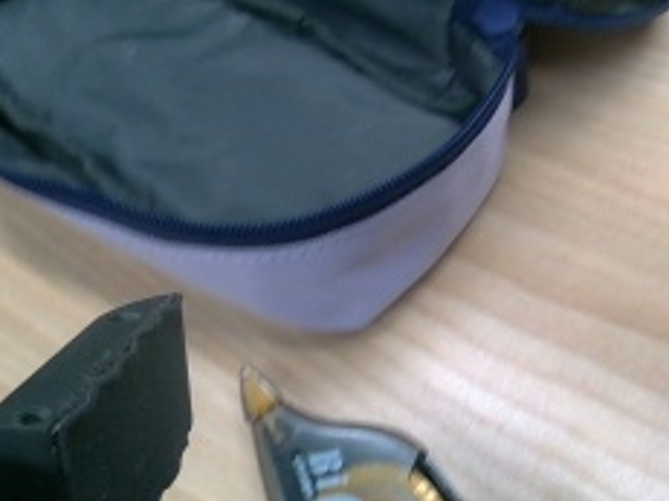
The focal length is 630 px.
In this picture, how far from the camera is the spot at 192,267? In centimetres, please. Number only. 15.3
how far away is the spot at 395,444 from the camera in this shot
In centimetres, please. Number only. 13.7
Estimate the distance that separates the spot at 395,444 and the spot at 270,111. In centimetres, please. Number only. 12.1
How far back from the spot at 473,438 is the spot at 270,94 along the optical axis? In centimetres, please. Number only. 7.0
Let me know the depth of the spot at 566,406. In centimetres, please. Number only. 14.6
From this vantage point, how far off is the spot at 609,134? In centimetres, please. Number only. 19.1
